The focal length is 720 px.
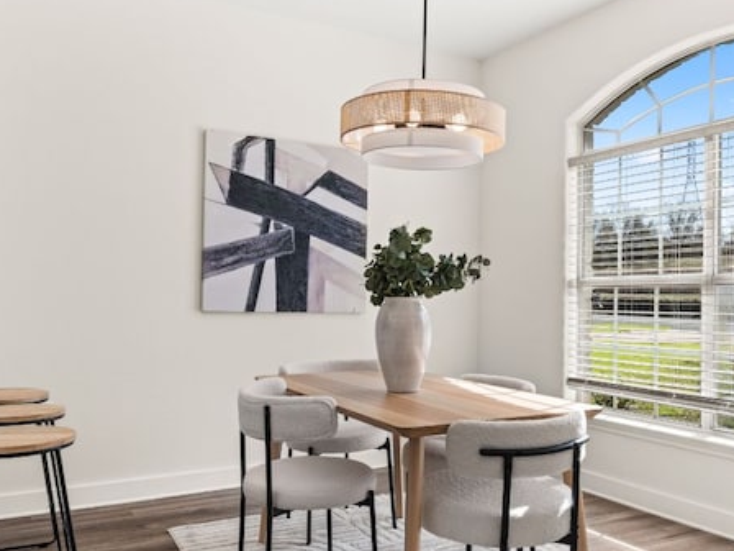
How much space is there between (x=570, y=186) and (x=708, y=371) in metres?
1.40

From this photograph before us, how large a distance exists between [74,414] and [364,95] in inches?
92.7

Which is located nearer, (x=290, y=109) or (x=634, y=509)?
(x=634, y=509)

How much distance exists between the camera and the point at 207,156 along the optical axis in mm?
4111

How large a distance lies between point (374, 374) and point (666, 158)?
193 cm

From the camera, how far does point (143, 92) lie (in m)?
3.98

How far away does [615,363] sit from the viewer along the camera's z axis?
3.94 metres

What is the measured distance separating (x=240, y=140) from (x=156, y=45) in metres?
0.65

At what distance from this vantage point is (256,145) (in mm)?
4232

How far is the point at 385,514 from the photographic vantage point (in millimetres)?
3502

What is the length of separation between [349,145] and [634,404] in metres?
2.23

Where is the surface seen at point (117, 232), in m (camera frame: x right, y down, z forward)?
(-1.32, -0.23, 3.91)

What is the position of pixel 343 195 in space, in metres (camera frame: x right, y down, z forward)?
(-0.14, -0.49, 4.48)

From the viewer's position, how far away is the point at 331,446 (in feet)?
10.4

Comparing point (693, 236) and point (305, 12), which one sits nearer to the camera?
point (693, 236)

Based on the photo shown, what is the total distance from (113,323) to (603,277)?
271 cm

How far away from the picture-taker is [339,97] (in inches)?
179

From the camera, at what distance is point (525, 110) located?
4.61 m

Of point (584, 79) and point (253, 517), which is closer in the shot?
point (253, 517)

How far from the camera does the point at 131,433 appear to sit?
393cm

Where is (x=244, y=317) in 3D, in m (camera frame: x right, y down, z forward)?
(-0.71, 0.25, 4.22)
